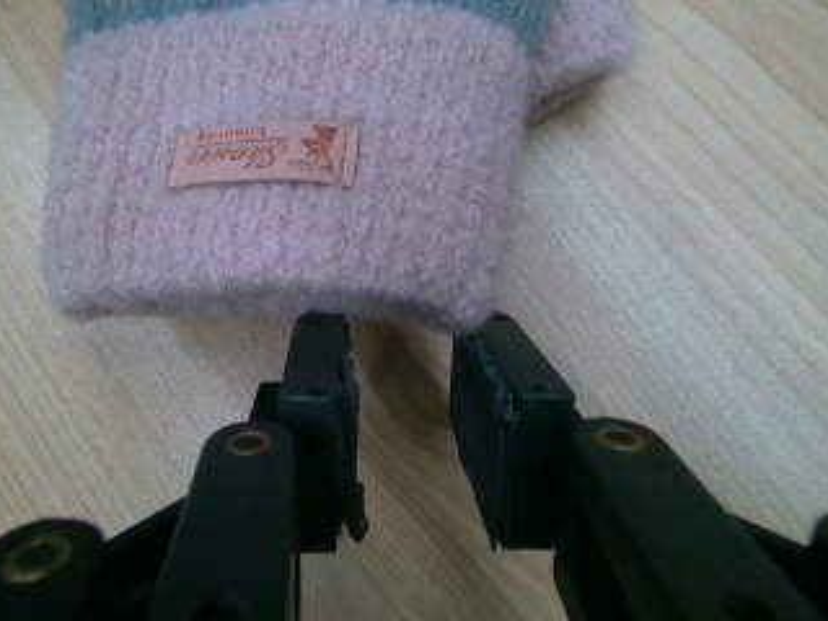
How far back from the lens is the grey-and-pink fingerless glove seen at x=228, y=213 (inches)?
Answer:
It's roughly 3.5 in from the lens.
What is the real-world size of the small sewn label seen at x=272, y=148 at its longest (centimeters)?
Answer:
around 2.9 cm
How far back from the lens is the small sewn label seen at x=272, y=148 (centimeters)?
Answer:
Maybe 9.0 cm.
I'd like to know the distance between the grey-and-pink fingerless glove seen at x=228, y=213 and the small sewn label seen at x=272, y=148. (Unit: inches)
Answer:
Estimated: 0.5 in.
